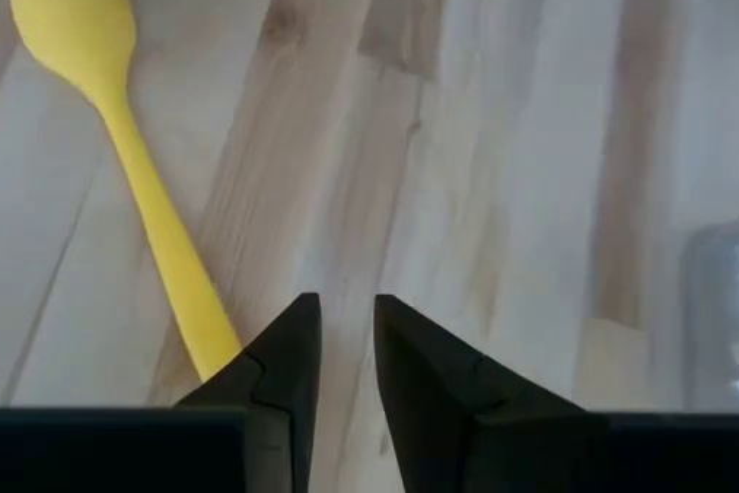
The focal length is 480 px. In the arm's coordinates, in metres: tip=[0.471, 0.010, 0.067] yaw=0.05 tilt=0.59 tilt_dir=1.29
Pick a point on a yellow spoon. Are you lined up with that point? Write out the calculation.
Yellow spoon: pixel (72, 6)
Spot straight below the gripper: (286, 317)
Error right in the image ≈ -0.086 m
Error up in the image ≈ 0.113 m
Image right, in the arm's axes = (cos(yaw), sin(yaw)) = (cos(0.05), sin(0.05)) = (0.999, 0.050)
Image up, in the arm's axes = (-sin(yaw), cos(yaw)) = (-0.050, 0.999)
Move = error right · image right + error up · image up = -0.086 · (0.999, 0.050) + 0.113 · (-0.050, 0.999) = (-0.092, 0.109) m
New position = tip + move = (0.471, 0.010) + (-0.092, 0.109) = (0.379, 0.119) m
Distance to move = √((-0.092)² + 0.109²) = 0.143 m
Lined up (within 0.02 m)? 0.143 ≥ 0.02, so no
